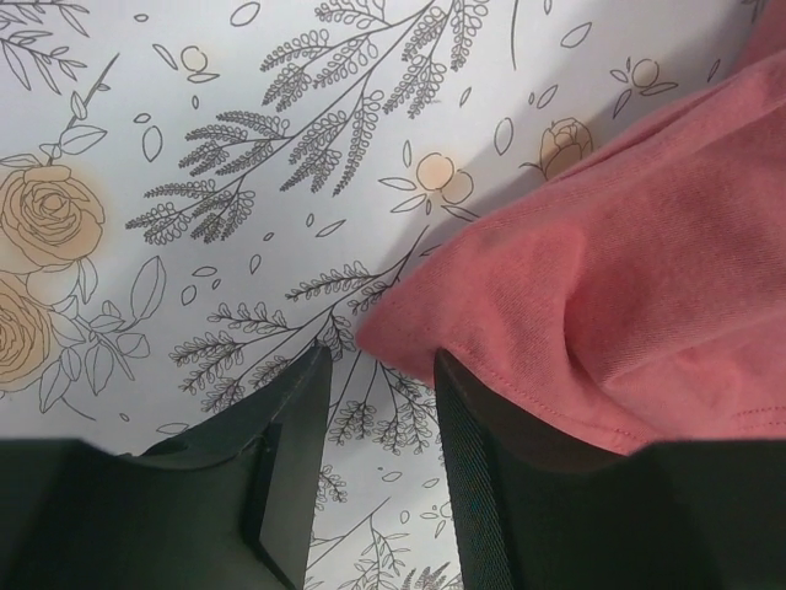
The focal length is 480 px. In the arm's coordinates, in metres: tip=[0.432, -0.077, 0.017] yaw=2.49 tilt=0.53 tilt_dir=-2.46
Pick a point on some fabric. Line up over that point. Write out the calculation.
Fabric: at (615, 301)
Going straight down, the gripper lands at: (378, 356)
Error right in the picture ~ 0.070 m
Error up in the picture ~ 0.018 m
Picture right, in the arm's axes = (cos(yaw), sin(yaw)) = (cos(2.49), sin(2.49)) = (-0.795, 0.606)
Picture up, in the arm's axes = (-sin(yaw), cos(yaw)) = (-0.606, -0.795)
Move = error right * picture right + error up * picture up = 0.070 * (-0.795, 0.606) + 0.018 * (-0.606, -0.795) = (-0.067, 0.028) m
Target = tip + move = (0.432, -0.077) + (-0.067, 0.028) = (0.365, -0.049) m
Distance to move = sqrt((-0.067)**2 + 0.028**2) = 0.073 m
Lined up to begin with (within 0.02 m)? 0.073 >= 0.02, so no
